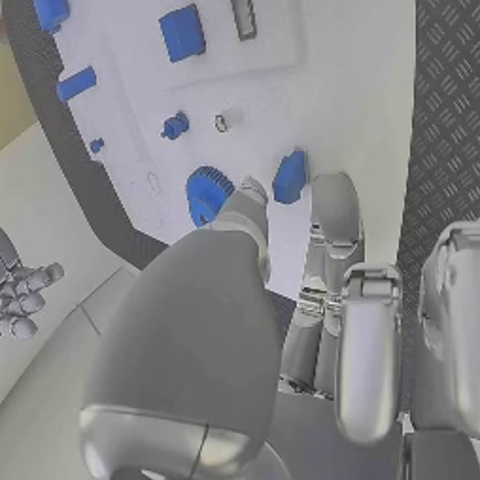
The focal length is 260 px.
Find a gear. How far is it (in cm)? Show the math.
Position in the image: (208, 193)
Edge pixels: (191, 214), (218, 171)
Span in the image = √((218 - 191)² + (214 - 171)²) = 51 px
Actual span ≈ 3.9 cm
Distance = focal length × actual span / span in the image = 260 × 3.9 / 51 = 19.9 cm
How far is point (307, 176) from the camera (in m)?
0.145
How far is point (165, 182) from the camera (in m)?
0.246
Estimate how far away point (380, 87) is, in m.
0.096
